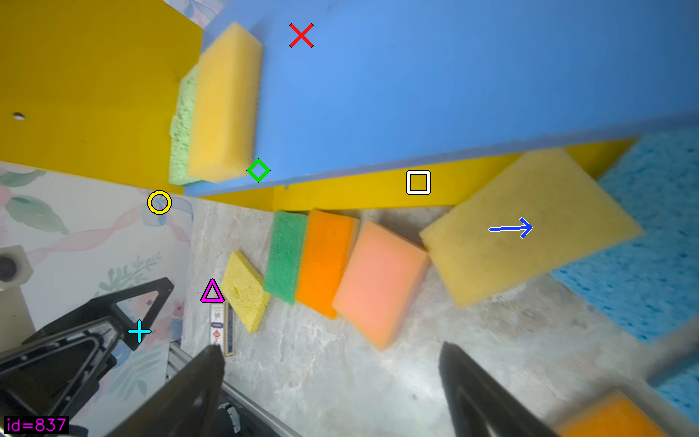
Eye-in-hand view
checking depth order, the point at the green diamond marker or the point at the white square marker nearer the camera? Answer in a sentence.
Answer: The point at the green diamond marker is nearer the lens.
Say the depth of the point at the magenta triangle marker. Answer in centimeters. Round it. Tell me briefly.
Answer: Estimated at 51cm.
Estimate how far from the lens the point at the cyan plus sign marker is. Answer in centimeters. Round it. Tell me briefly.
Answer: 26cm.
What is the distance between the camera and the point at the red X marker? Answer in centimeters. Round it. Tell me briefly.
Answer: 18cm, roughly.
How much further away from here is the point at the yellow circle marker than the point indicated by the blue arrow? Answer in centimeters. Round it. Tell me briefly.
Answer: Estimated 43cm.
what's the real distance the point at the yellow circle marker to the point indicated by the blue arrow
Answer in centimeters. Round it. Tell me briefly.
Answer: Approximately 71cm.
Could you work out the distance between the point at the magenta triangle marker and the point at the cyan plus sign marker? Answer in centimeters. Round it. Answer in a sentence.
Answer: My estimate is 25cm.
